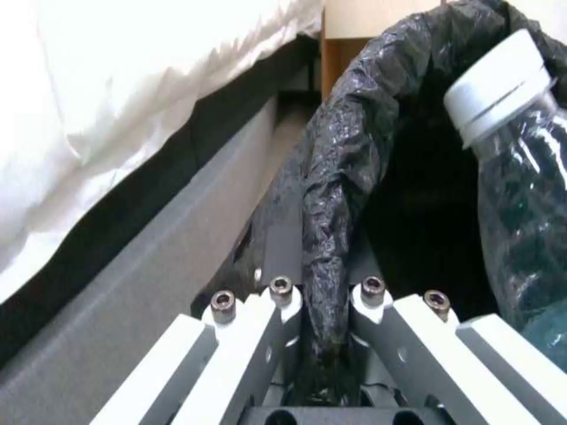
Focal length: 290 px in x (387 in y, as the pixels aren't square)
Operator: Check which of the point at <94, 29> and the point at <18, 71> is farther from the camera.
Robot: It would be the point at <94, 29>.
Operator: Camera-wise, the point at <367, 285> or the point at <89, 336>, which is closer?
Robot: I'd say the point at <367, 285>.
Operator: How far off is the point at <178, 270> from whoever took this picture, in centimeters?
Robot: 51.4 cm from the camera.
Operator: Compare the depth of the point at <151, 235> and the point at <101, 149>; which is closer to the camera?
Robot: The point at <101, 149> is closer.
